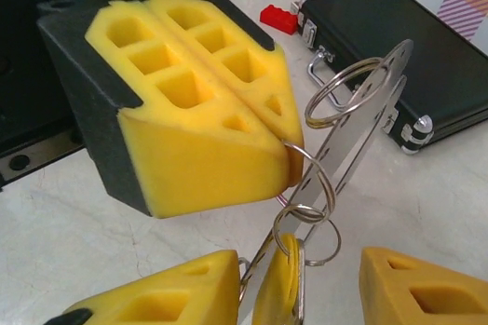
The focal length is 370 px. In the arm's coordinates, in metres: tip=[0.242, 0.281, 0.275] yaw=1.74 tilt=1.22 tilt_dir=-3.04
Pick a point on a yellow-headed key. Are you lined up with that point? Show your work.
Yellow-headed key: at (270, 295)
Where the gripper would land if lowered straight down: (299, 269)
Gap right in the picture ~ -0.005 m
Gap up in the picture ~ -0.002 m
Picture right, in the arm's axes = (cos(yaw), sin(yaw)) = (cos(1.74), sin(1.74)) = (-0.168, 0.986)
Picture up, in the arm's axes = (-sin(yaw), cos(yaw)) = (-0.986, -0.168)
Move = gap right * picture right + gap up * picture up = -0.005 * (-0.168, 0.986) + (-0.002) * (-0.986, -0.168) = (0.003, -0.005) m
Goal = tip + move = (0.242, 0.281) + (0.003, -0.005) = (0.245, 0.276) m
Distance to move = sqrt(0.003**2 + (-0.005)**2) = 0.006 m
Lined up (within 0.02 m)? 0.006 < 0.02, so yes
